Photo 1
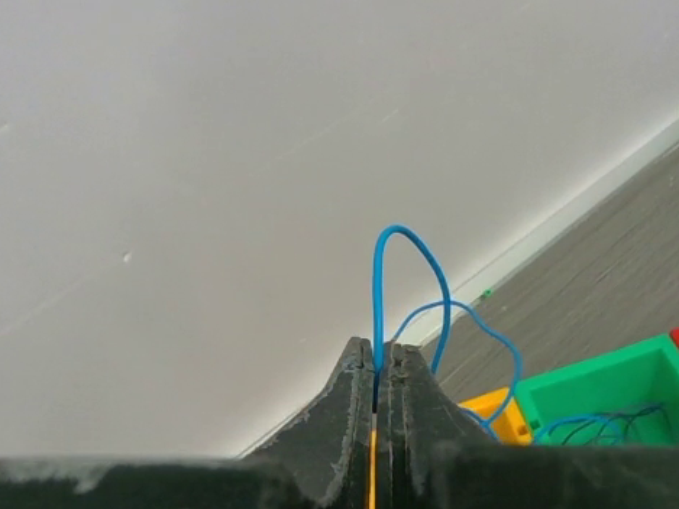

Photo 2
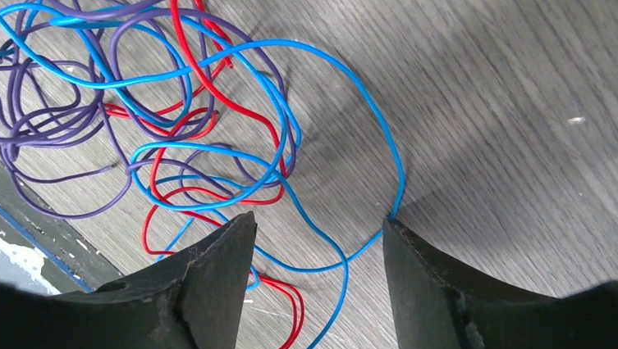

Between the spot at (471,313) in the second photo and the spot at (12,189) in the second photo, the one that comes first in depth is the spot at (471,313) in the second photo.
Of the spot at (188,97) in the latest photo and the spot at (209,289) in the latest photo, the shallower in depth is the spot at (209,289) in the latest photo.
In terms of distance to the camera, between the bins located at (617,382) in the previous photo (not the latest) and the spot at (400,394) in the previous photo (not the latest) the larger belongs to the bins located at (617,382) in the previous photo (not the latest).
